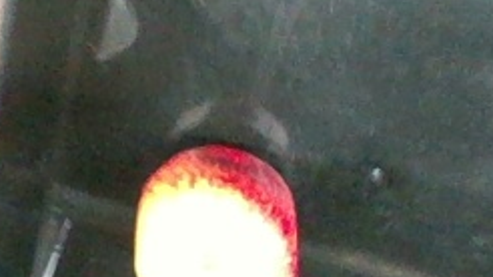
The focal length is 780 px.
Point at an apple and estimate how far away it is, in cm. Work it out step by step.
Position in the image: (215, 237)
Edge pixels: (133, 238), (299, 238)
Size in the image = 299 - 133 = 166 px
True size ≈ 6.8 cm
Depth = focal length × true size / size in the image = 780 × 6.8 / 166 = 32.0 cm
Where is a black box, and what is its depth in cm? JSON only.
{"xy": [361, 37], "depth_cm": 34.4}
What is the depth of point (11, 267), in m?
0.356
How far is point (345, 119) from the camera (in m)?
0.355
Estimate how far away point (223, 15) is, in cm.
35.0
